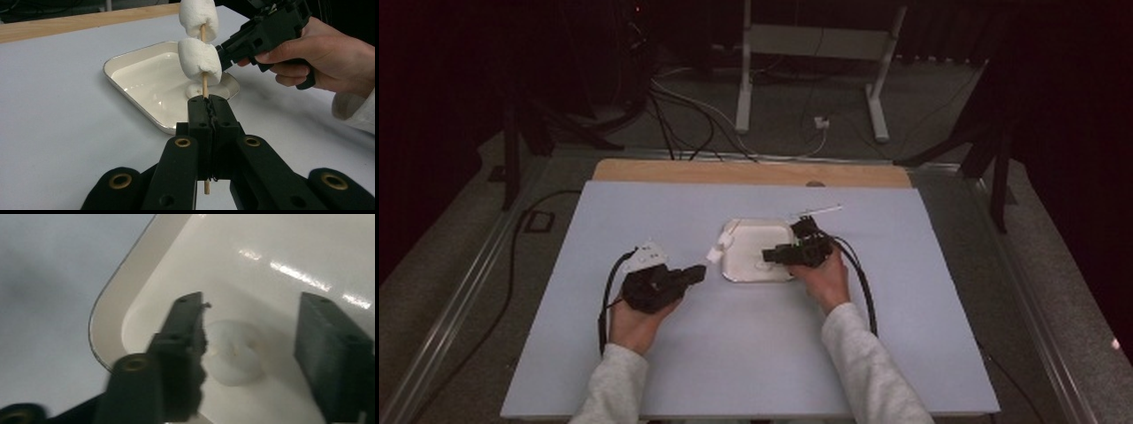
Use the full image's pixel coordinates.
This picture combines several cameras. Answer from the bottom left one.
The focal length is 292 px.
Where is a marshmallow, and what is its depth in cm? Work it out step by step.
Position in the image: (233, 359)
Edges: (222, 322), (238, 385)
Size in the image = √((238 − 222)² + (385 − 322)²) = 65 px
Real size ≈ 3.2 cm
Depth = focal length × real size / size in the image = 292 × 3.2 / 65 = 14.4 cm
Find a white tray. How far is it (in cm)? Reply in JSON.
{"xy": [138, 276], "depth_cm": 17.2}
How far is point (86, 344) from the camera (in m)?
0.18
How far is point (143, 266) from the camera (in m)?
0.17
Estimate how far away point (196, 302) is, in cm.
9.8
